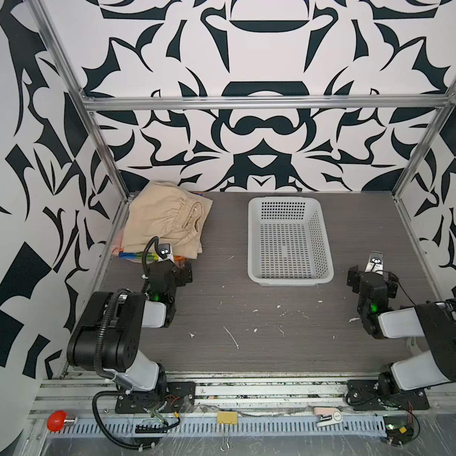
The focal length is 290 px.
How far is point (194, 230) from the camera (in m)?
0.949
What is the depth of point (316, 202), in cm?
107.4
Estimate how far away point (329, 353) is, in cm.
83.9
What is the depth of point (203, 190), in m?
1.286
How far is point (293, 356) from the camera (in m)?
0.824
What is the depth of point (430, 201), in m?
1.077
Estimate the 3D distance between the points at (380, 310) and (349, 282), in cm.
17.1
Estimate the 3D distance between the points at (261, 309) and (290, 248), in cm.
25.9
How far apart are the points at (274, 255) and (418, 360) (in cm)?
55.1
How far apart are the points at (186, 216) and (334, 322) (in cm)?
59.2
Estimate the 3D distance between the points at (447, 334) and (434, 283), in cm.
64.4
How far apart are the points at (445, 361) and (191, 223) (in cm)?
76.5
